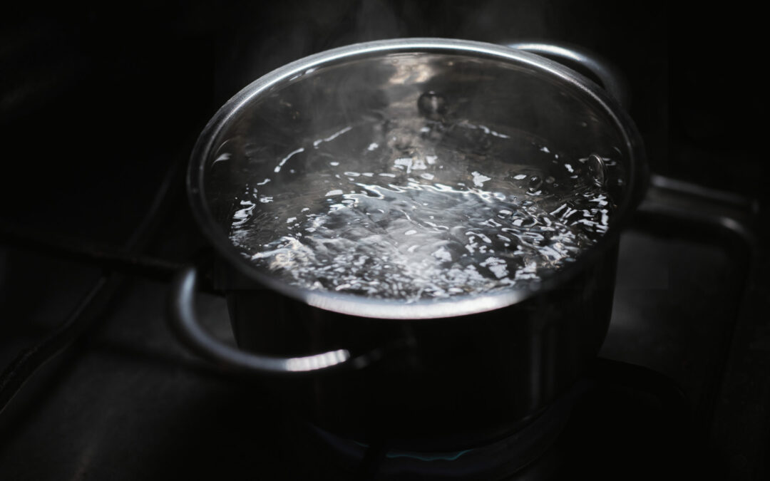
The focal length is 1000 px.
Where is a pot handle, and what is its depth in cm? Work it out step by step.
Pixel: (230, 353)
Edges: (169, 309), (361, 366)
Span in pixels = sqrt((361 - 169)^2 + (366 - 309)^2) = 200 px
True span ≈ 8.6 cm
Depth = focal length * true span / span in pixels = 1000 * 8.6 / 200 = 43.0 cm
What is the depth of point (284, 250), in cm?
53.0
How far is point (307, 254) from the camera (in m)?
0.526
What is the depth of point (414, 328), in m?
0.425
